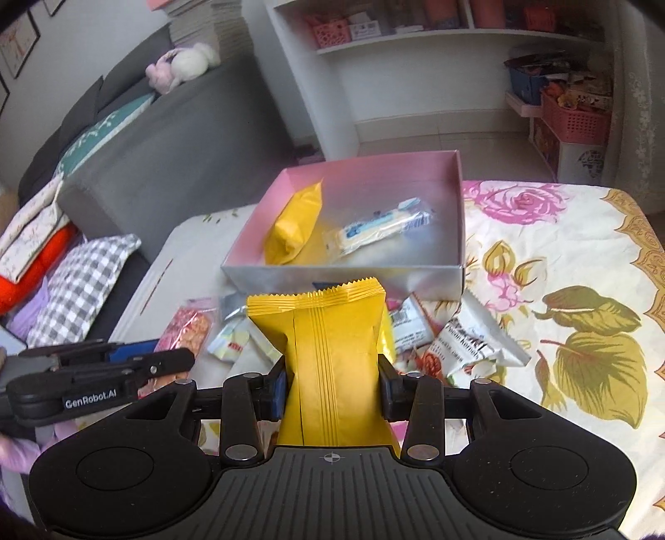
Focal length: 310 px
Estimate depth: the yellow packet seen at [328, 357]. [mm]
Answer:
114 millimetres.
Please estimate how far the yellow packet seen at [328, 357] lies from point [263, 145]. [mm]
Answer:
1007 millimetres.
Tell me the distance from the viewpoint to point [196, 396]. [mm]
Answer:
84 millimetres.
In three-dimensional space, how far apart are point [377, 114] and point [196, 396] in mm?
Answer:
1234 millimetres.
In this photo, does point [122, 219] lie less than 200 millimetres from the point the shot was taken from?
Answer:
No.
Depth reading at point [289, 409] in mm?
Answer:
102 millimetres.
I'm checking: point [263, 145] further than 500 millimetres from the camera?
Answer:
Yes.
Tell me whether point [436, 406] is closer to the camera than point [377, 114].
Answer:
Yes.
